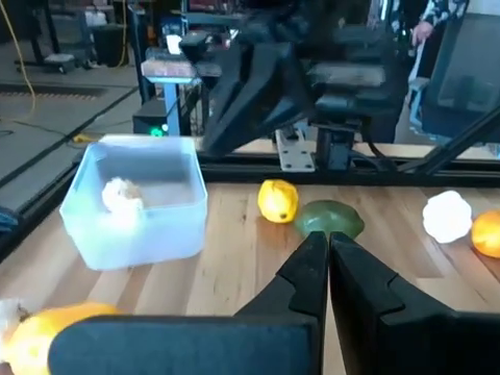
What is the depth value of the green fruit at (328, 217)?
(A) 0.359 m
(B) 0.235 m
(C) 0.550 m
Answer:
A
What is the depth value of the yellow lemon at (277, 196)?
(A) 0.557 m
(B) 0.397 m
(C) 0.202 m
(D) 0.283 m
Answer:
B
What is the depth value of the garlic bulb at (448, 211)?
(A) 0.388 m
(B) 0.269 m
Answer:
A
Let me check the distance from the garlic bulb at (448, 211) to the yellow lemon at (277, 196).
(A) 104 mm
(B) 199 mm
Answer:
B
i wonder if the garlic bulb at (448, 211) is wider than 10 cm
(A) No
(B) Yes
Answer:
A
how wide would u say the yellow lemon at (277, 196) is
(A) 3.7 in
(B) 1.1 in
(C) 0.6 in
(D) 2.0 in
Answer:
D
